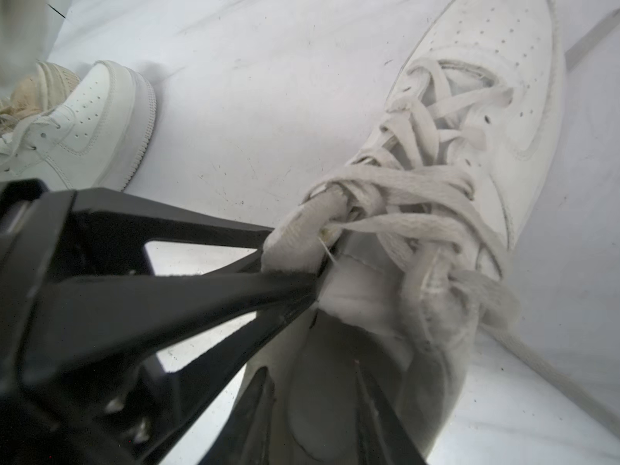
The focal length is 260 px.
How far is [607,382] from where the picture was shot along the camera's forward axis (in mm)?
139

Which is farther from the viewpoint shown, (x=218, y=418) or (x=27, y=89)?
(x=27, y=89)

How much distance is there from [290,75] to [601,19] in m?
0.218

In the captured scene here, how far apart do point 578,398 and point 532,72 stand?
0.166 metres

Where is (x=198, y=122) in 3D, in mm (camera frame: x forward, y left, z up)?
(272, 117, 107)

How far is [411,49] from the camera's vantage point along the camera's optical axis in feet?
0.670

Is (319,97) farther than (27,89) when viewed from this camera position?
No

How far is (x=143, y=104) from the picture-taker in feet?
0.916

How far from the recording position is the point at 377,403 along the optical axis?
7.4cm

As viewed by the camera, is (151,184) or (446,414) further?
(151,184)

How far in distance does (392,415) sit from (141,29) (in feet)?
1.505

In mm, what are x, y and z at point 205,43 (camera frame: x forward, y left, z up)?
(288, 115, 195)

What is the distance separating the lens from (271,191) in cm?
22.7

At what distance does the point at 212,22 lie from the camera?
0.955 feet

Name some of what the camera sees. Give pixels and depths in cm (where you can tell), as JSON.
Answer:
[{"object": "grey insole", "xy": [324, 402]}, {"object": "white laced shoe", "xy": [513, 100], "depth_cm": 12.9}]

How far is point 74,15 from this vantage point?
40.2cm

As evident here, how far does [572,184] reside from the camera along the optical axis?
6.16 inches

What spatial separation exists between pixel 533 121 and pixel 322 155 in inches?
5.27
